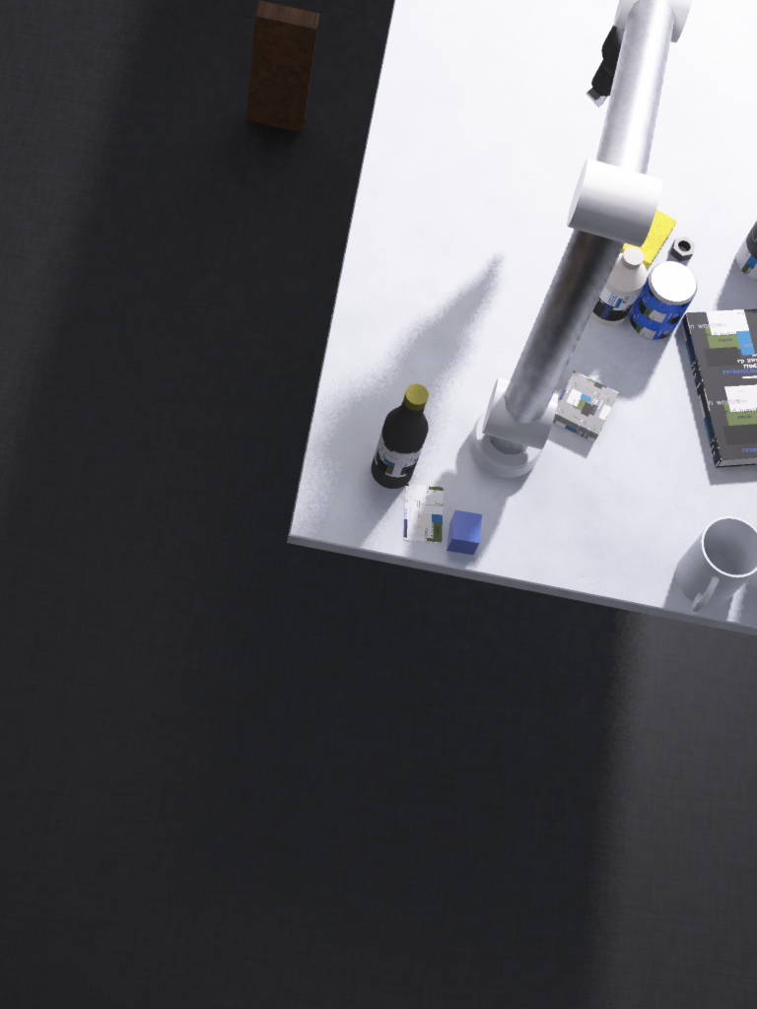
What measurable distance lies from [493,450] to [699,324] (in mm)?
400

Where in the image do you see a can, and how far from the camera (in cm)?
(662, 300), 228.2 cm

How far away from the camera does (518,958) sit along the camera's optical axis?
2.91 m

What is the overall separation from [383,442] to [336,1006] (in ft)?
3.98

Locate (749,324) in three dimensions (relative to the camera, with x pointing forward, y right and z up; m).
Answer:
(2.381, 0.560, 0.272)

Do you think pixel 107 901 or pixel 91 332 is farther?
pixel 91 332

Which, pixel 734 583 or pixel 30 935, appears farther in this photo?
pixel 30 935

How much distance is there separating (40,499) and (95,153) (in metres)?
0.84

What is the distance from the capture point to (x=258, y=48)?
10.981ft

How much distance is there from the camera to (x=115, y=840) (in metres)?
2.90

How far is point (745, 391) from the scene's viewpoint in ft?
7.65

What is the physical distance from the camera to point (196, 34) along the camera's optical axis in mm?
3656

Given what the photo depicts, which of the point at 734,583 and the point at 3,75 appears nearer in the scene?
the point at 734,583

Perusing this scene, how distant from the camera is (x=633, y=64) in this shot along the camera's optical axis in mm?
1921

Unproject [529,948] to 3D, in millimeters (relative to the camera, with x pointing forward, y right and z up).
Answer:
(2917, 280, -821)

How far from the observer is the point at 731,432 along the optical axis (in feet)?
7.55

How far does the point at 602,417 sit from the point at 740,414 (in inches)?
8.25

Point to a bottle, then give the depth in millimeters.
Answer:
[621, 289], 2287 millimeters

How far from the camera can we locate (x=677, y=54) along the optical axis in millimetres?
2610
